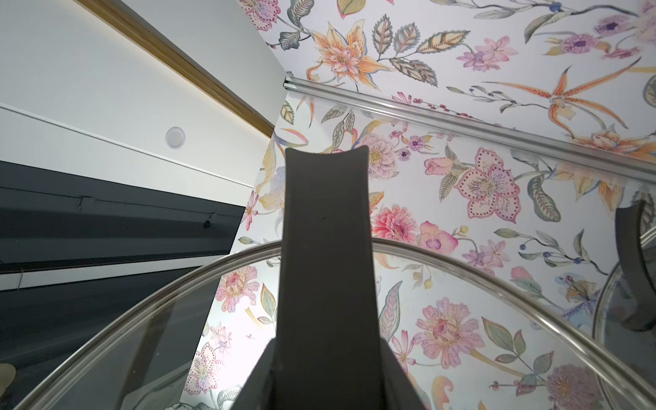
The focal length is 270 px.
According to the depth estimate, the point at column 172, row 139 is 1.696 m from the camera.
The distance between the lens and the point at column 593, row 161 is 0.579 m.
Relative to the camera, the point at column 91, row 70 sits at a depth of 1.242 m.
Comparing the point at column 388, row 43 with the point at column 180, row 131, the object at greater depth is the point at column 180, row 131.
